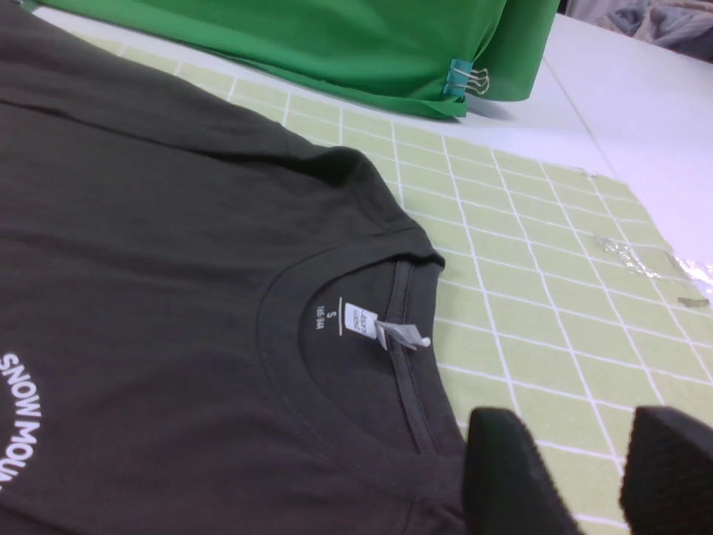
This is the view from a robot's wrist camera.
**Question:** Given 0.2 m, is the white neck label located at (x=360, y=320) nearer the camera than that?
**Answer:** no

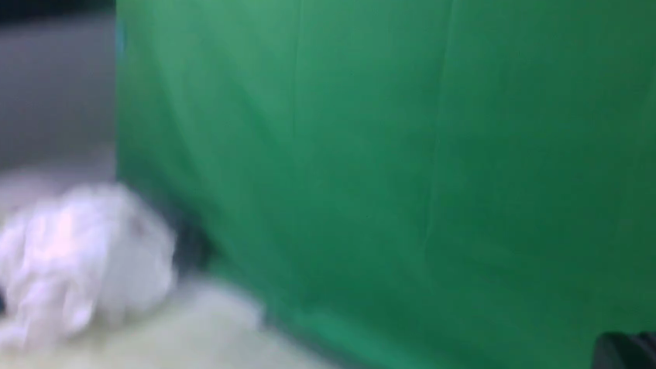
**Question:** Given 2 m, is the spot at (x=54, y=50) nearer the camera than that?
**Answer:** yes

